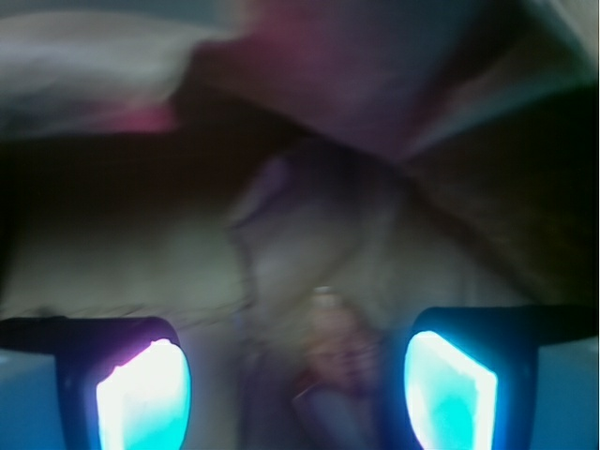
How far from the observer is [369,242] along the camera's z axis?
12.6cm

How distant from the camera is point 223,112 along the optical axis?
12.9 cm

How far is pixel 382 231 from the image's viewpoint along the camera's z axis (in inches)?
4.97

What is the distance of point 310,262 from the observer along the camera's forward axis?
0.402 ft

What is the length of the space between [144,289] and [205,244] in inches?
1.19

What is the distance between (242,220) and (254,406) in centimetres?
7.4

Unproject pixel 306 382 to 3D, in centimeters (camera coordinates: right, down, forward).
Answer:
(0.8, 6.0, 11.9)

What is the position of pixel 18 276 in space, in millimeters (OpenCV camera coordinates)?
(-110, 19, 119)

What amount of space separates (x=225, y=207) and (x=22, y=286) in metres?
0.090

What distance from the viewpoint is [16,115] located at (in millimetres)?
116

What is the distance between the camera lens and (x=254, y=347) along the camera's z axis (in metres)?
0.121

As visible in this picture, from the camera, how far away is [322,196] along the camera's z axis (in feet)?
0.421

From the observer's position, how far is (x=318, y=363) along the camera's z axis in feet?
0.393

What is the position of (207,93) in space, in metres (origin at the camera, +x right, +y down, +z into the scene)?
(-0.032, -0.056, 0.126)

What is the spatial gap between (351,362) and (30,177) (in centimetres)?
15.4

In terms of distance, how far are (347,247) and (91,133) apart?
0.385 feet

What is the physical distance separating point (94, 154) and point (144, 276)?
0.056m

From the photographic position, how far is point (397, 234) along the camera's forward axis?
0.126 meters
